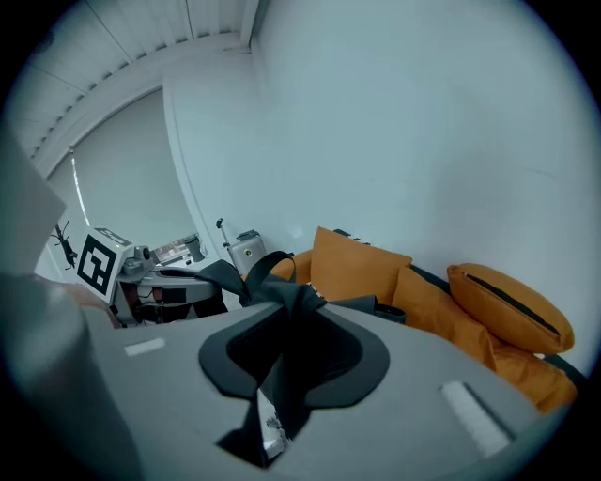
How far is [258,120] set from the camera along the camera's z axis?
1.26m

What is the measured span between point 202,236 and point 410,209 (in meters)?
1.86

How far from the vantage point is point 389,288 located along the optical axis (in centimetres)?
40.6

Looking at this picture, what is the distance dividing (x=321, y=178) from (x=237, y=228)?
114.8 centimetres

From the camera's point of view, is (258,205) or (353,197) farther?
(258,205)

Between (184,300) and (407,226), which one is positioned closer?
(184,300)

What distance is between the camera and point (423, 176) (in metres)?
0.35

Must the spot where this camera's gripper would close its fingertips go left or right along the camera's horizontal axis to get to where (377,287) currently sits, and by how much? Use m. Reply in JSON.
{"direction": "right", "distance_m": 0.275}

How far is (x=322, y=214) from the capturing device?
1042 millimetres

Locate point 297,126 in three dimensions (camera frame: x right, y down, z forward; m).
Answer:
(-0.023, -0.833, 0.911)

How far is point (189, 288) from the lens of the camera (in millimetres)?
141

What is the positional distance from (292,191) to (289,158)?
0.32 metres

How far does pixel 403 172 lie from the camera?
41.4 centimetres

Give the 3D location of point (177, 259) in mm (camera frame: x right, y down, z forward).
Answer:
(-1671, 311, 1577)

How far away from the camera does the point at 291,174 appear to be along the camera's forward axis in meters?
1.29

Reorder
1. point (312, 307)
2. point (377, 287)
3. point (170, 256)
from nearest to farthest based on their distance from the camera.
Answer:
point (312, 307), point (377, 287), point (170, 256)

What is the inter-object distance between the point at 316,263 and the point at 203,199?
4.540 ft

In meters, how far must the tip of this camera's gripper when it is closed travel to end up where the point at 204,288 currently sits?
0.13

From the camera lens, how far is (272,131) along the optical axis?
1327 millimetres

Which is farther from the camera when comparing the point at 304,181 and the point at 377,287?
the point at 304,181

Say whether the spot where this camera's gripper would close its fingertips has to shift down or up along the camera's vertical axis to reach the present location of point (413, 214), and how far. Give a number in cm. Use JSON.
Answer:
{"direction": "up", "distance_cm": 13.4}

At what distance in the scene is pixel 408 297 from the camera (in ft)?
1.09

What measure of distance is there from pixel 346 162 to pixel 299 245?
1.17 m

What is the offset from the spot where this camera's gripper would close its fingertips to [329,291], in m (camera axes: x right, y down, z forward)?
(0.166, 0.249, 0.641)

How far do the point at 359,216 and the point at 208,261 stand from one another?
1725 mm

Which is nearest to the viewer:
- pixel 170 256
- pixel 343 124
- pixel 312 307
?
pixel 312 307

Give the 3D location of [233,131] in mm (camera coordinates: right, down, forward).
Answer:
(-708, -1112, 1220)
